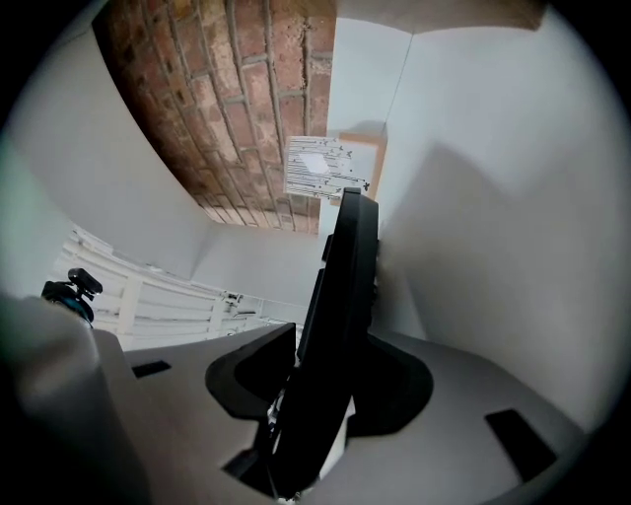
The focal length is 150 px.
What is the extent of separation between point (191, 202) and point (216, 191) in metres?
0.093

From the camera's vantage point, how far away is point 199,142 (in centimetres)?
26.6

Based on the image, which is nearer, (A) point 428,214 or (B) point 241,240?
(A) point 428,214

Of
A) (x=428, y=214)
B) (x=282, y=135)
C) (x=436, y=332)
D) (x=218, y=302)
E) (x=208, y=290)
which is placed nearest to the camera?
(x=436, y=332)

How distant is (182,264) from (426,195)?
594mm

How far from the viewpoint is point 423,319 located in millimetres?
76

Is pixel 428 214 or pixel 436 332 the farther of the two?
pixel 428 214

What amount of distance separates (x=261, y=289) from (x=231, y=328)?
371.7cm

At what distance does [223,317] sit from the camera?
279.4 centimetres

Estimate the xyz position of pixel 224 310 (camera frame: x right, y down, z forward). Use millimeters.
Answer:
(-2036, 1297, 2830)

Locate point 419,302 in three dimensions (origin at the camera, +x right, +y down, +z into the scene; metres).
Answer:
(0.067, 0.034, 0.084)

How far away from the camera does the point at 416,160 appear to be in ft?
0.316

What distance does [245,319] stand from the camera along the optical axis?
12.144 feet

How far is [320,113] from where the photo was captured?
21.3 cm

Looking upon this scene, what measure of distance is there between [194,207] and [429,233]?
1.946ft

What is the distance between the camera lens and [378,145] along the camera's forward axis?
158 millimetres

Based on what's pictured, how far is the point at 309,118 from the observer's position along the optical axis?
22.5 cm

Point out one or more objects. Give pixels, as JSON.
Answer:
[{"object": "keyboard", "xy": [339, 287]}]
